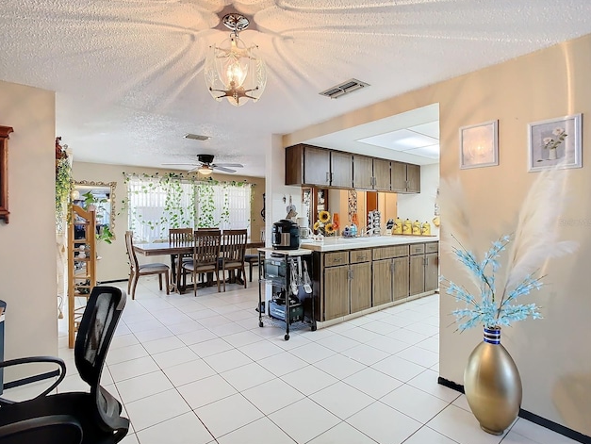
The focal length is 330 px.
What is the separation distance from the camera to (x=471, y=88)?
2337 mm

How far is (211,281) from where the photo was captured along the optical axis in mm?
5866

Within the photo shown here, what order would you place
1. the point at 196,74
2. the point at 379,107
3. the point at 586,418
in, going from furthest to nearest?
the point at 379,107, the point at 196,74, the point at 586,418

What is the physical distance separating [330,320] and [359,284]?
0.59 meters

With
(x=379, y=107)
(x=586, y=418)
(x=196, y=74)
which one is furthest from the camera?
(x=379, y=107)

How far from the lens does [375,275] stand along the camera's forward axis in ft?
13.7

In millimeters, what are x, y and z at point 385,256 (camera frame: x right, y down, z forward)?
(1169, 456, 4273)

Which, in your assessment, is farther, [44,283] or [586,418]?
[44,283]

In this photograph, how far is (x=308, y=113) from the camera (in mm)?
3288

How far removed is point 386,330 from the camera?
3.57 m

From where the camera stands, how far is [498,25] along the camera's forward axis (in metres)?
1.77

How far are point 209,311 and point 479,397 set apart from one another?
328cm

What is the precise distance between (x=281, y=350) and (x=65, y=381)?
1717mm

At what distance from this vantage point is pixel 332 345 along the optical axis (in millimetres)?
3174

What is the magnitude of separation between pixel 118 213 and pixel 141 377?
454cm

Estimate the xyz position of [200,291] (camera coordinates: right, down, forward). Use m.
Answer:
(-1.59, 1.17, 5.46)

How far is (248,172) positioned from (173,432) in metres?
6.09

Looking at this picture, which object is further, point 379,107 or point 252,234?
point 252,234

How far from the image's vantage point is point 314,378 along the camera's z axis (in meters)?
2.51

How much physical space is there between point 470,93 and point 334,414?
7.78 ft

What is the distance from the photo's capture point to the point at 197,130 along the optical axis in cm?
392

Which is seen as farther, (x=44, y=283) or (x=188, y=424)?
(x=44, y=283)

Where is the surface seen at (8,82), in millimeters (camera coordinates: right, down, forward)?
(-2134, -1039, 2420)
